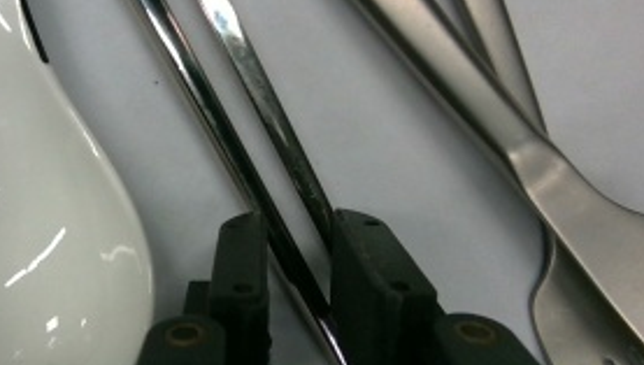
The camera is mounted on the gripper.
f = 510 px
The z-distance from the camera to the spot at pixel 477,208 is 121 millimetres.
From where the picture was taken, the spot at pixel 229,124 is about 110 millimetres away.
Seen from the camera, the spot at pixel 252,166 lies at a depth of 111 millimetres.
From where the picture was taken, the white spoon located at 38,254 is about 96 millimetres away.
When the spot at pixel 12,36 and the spot at pixel 580,308 are compared by distance to the camera, the closer is the spot at pixel 12,36.
The picture puts the spot at pixel 331,266 at a depth of 93 millimetres.
